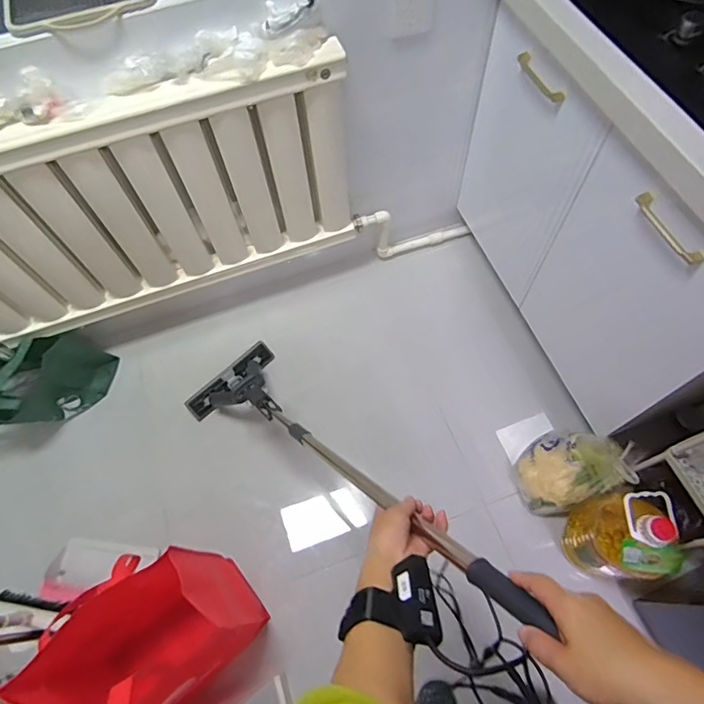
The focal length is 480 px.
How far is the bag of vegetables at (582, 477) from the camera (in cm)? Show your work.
Opposite edges: (512, 474), (637, 474)
Physical size ≈ 31.0 cm
Size in pixels = 637 - 512 = 125 px
Distance = focal length · physical size / size in pixels = 480 · 31.0 / 125 = 119.0 cm
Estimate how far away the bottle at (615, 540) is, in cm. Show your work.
Opposite edges: (561, 536), (679, 535)
Physical size ≈ 25.8 cm
Size in pixels = √((679 - 561)² + (536 - 535)²) = 118 px
Distance = focal length · physical size / size in pixels = 480 · 25.8 / 118 = 104.9 cm
